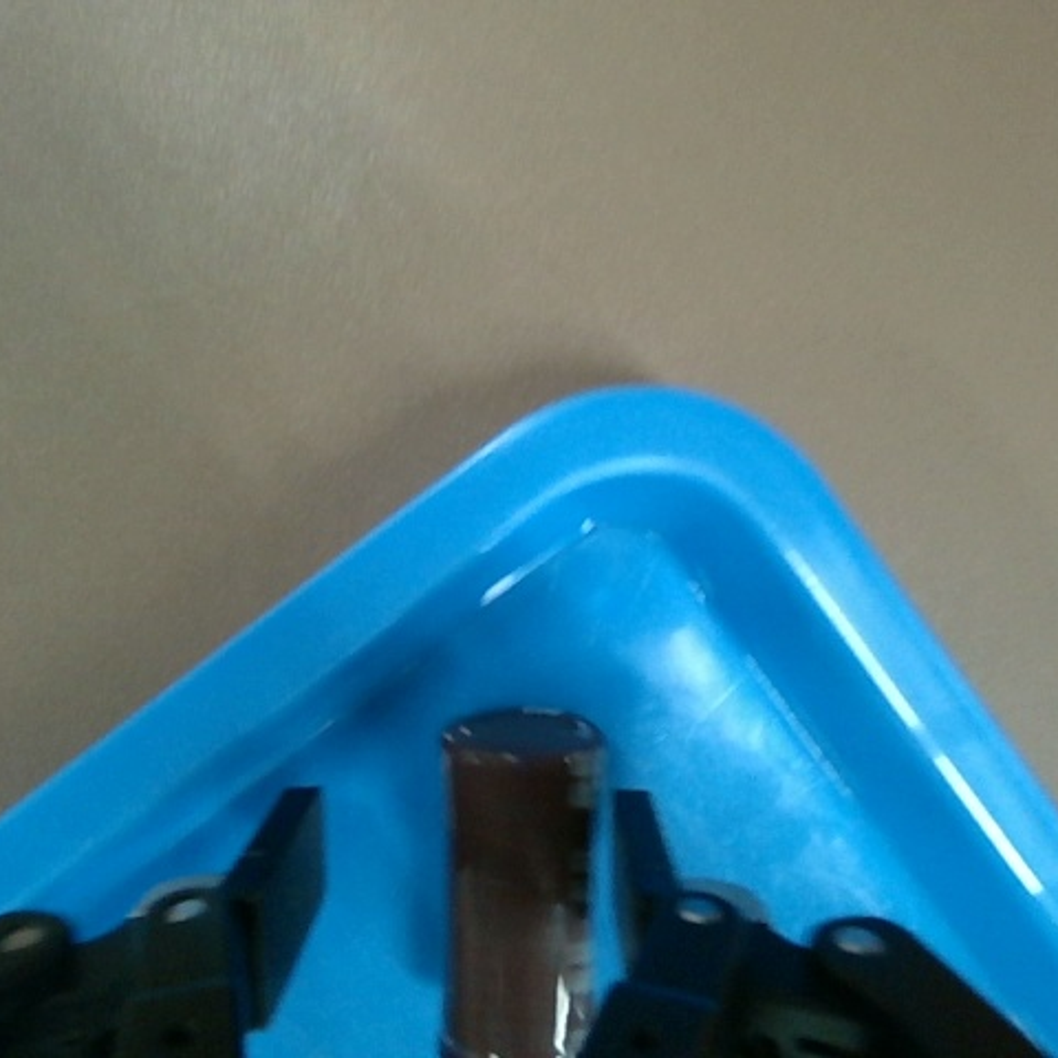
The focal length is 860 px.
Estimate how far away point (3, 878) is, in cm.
13.3
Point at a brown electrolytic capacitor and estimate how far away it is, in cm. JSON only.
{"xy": [523, 765], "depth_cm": 13.9}
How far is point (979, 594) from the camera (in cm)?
16.9
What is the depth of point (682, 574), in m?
0.162
